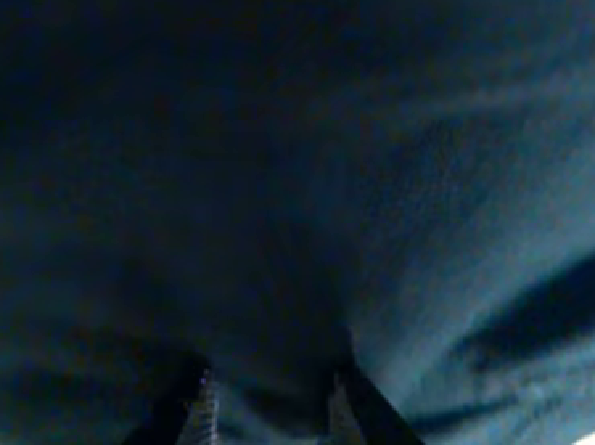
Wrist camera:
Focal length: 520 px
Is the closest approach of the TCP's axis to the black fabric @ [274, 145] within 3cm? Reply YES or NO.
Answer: NO
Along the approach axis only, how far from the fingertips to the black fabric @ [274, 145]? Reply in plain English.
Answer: To be level with the black fabric @ [274, 145], the gripper must still advance 0.8cm.
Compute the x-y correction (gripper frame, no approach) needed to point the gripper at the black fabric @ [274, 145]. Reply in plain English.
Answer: The sideways and vertical offset from the gripper's axis to the black fabric @ [274, 145] is 0.3cm right and 4.4cm up.
